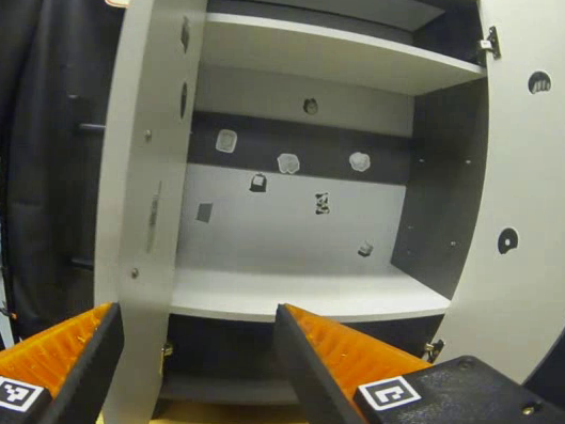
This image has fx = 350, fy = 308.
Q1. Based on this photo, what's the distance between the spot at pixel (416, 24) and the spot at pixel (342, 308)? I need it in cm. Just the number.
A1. 68.6

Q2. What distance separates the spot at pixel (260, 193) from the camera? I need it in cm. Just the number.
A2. 71.4

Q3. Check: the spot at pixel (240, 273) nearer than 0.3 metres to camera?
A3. No.

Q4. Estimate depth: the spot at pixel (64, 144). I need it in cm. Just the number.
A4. 66.4

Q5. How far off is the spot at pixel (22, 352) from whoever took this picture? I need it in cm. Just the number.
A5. 8.6

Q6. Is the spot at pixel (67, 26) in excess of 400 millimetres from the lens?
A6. Yes.

